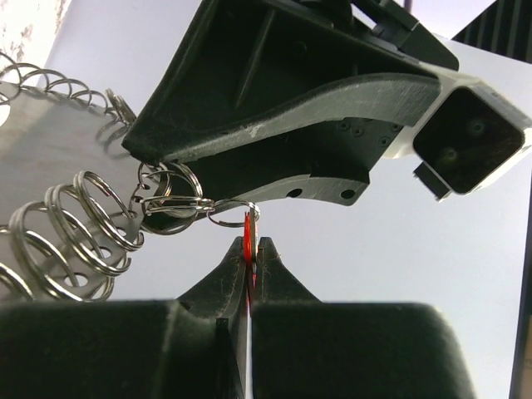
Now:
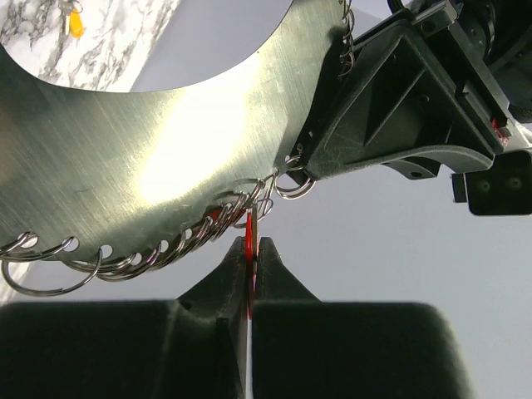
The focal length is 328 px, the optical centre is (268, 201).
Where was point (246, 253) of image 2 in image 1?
on the gripper
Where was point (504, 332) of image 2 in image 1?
[435, 276]
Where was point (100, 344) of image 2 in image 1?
on the gripper
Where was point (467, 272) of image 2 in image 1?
[400, 226]
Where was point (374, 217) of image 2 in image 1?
hidden
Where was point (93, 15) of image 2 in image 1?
out of view
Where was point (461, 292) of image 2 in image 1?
[397, 245]
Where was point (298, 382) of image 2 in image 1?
on the gripper
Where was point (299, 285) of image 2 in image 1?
on the gripper
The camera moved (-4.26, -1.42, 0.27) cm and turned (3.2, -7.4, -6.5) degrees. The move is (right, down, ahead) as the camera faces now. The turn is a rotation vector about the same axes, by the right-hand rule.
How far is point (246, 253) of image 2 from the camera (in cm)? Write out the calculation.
Same point in image 1: it moves with the camera, so can't triangulate
Estimated depth ≈ 11.9 cm
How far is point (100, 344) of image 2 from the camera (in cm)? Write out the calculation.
Same point in image 1: it moves with the camera, so can't triangulate
Estimated depth ≈ 3.1 cm
